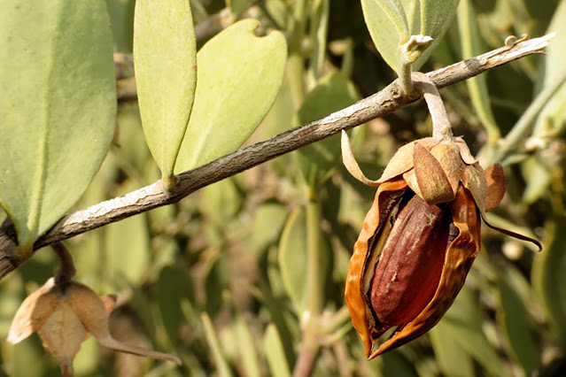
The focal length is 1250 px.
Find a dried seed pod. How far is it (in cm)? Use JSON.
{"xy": [418, 237], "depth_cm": 14.0}
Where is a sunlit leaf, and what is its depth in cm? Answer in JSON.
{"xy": [231, 91], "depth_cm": 16.5}
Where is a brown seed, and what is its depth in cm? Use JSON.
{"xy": [410, 262], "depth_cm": 14.0}
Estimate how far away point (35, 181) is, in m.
0.156
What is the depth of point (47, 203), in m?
0.155
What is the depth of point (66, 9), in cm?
15.0
